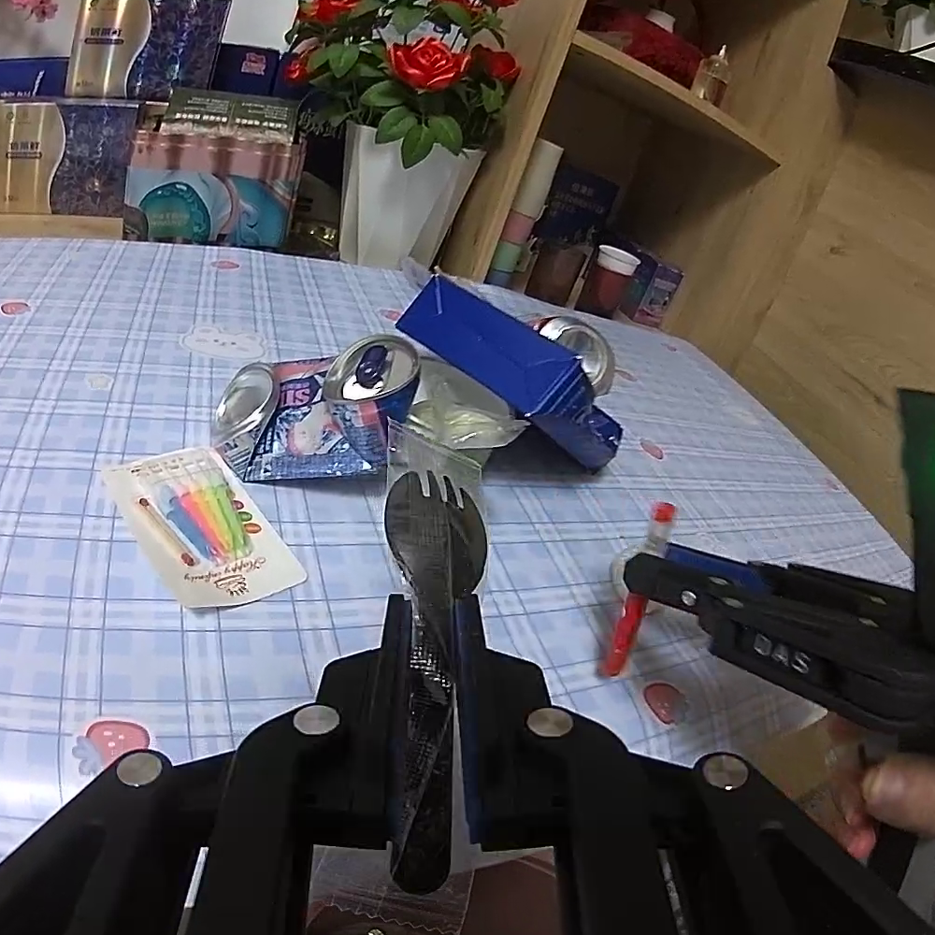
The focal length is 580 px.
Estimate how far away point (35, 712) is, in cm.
16.4
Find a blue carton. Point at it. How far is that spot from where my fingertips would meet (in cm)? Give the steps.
Where the fingertips would meet: at (427, 612), depth ≈ 13.1 cm
Blue carton: at (534, 374), depth ≈ 30.1 cm
Ahead = object depth - fingertip depth = 30.1 - 13.1 = 17.0 cm
Right of the fingertips ≈ 5.6 cm
Down from the fingertips ≈ -8.1 cm
Straight-line distance = √(ahead² + right² + down²) = √(17.0² + 5.6² + (-8.1)²) = 19.6 cm
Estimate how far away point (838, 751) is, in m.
0.161
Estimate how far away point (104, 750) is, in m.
0.165
